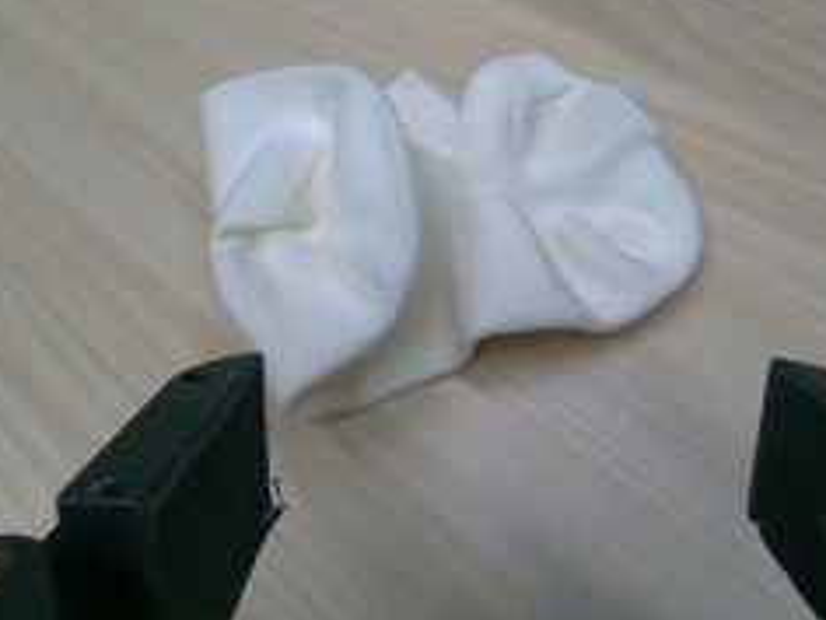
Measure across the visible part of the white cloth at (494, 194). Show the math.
Actual size ≈ 10.2 cm
Opposite edges: (216, 264), (664, 152)
Size in pixels = √((664 − 216)² + (264 − 152)²) = 462 px
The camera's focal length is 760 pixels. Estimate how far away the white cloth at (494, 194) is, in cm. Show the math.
Distance from the camera = focal length × actual size ÷ size in pixels = 760 × 10.2 ÷ 462 = 16.8 cm
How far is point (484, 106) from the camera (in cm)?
17.8
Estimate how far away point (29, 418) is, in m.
0.16
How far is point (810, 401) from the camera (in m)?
0.09
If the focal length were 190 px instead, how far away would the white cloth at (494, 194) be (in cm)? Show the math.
Distance from the camera = focal length × actual size ÷ size in pixels = 190 × 10.2 ÷ 462 = 4.2 cm
